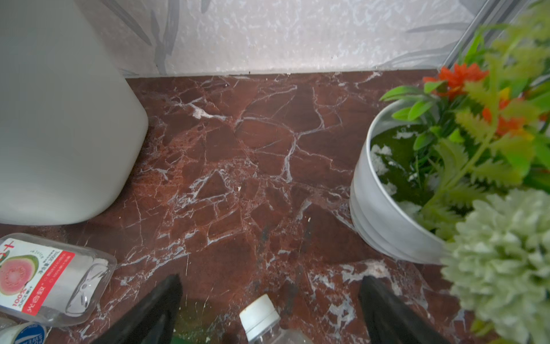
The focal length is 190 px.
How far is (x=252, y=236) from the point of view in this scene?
0.239 metres

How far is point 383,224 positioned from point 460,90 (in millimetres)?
94

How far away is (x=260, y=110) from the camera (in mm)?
340

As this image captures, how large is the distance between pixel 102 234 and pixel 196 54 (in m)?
0.347

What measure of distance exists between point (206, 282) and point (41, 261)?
166mm

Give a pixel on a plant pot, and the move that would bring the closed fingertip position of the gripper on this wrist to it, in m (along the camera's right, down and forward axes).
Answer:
[374,208], offset (0.084, -0.025, 0.056)

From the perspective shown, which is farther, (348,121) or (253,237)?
(348,121)

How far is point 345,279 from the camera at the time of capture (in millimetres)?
210

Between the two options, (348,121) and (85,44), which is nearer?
(85,44)

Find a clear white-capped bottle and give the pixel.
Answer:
(258, 315)

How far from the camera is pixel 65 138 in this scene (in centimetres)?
21.1

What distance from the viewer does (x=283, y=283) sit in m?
0.213

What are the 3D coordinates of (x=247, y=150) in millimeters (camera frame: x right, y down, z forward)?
(-32, -33, 301)

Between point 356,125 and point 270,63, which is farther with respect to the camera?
point 270,63

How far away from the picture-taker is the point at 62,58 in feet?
0.634

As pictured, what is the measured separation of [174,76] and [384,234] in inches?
18.37

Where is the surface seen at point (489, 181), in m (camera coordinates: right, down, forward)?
(0.116, 0.004, 0.101)

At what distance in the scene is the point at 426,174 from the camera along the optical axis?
0.531 ft

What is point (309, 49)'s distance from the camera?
0.383 meters
